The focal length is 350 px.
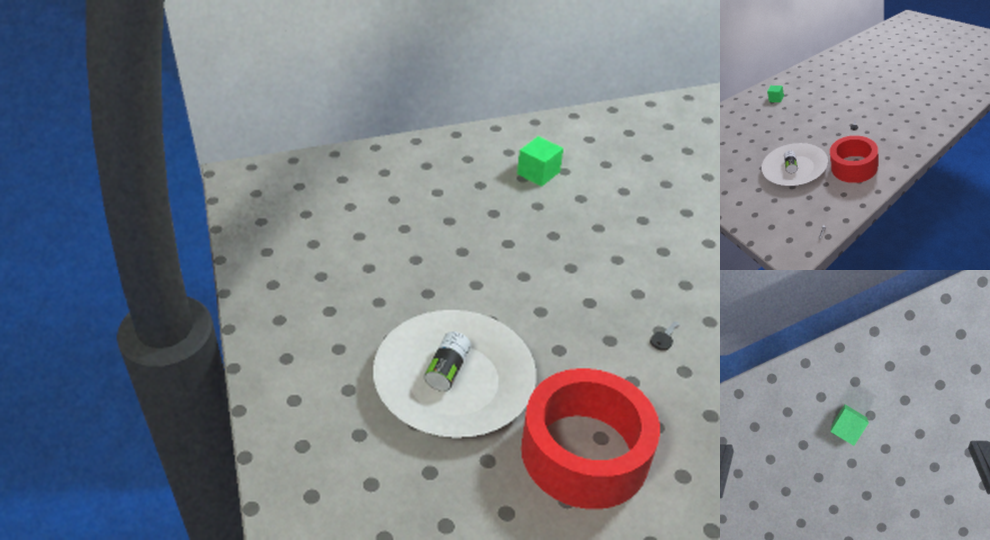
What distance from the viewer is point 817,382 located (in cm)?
46.6

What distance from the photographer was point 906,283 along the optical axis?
132.8cm

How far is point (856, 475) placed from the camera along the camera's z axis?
0.490 m

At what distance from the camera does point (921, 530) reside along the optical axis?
1.662 ft

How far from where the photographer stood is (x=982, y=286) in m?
0.454

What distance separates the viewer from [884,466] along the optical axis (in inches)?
19.26

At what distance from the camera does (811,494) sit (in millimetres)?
492

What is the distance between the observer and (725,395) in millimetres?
464

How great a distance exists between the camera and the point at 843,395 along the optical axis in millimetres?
470
